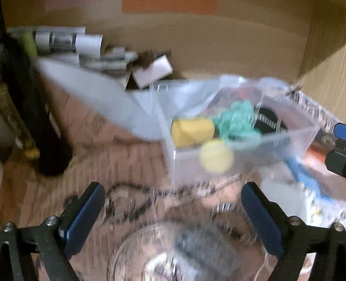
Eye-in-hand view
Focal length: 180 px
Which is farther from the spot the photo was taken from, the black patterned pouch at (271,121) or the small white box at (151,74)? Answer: The small white box.
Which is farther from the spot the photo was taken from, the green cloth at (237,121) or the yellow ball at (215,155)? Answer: The green cloth.
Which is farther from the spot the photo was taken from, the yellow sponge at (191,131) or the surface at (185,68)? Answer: The surface at (185,68).
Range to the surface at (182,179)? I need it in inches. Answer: 8.2 inches.
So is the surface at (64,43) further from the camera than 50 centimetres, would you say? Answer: No.
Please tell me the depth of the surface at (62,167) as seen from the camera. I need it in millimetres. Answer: 232 millimetres.
